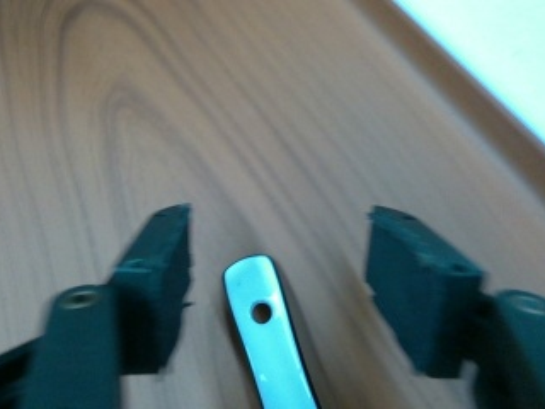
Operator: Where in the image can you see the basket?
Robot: I can't tell, because I don't see any basket.
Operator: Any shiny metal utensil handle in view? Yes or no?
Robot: yes
